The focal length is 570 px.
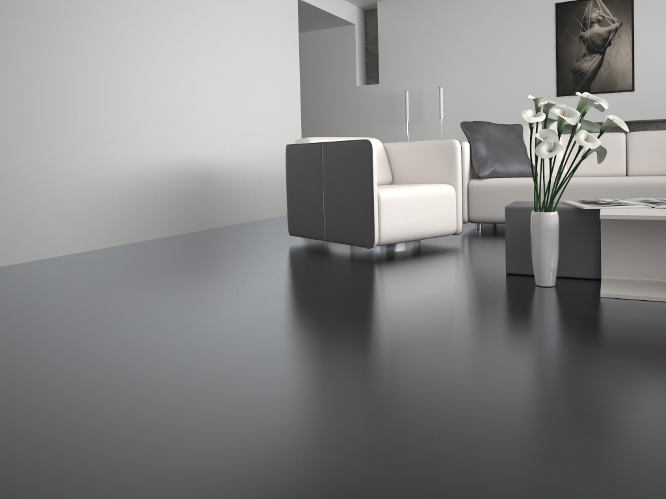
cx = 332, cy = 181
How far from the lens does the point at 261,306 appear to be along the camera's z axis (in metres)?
2.17

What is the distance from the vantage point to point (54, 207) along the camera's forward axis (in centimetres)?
350

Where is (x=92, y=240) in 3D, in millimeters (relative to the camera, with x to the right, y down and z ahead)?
(-1574, 393, 3750)

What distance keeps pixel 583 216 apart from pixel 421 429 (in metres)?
1.65

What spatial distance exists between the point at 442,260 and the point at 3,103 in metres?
2.59

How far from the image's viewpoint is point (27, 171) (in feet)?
11.0

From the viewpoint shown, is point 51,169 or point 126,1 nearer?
point 51,169

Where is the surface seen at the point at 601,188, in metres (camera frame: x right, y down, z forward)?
(1.79, 0.05, 3.81)

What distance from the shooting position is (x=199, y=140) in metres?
4.67

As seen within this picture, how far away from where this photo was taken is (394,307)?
211 centimetres

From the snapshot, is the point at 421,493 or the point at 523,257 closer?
the point at 421,493

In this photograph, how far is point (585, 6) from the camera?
6.02 metres

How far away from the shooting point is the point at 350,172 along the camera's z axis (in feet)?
10.8

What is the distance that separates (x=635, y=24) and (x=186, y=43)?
445 cm

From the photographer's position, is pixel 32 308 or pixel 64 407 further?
pixel 32 308

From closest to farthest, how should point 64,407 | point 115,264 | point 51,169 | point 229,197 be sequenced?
point 64,407 < point 115,264 < point 51,169 < point 229,197

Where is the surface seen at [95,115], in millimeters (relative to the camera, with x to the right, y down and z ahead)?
(-1567, -432, 3774)

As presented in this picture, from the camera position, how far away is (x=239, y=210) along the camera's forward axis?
5.12 metres

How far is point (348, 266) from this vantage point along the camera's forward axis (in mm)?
2933

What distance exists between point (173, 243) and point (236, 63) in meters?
1.90

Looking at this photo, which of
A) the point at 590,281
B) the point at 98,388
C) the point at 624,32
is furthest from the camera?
the point at 624,32

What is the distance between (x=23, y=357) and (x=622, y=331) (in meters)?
1.79

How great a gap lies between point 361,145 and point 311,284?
972 mm
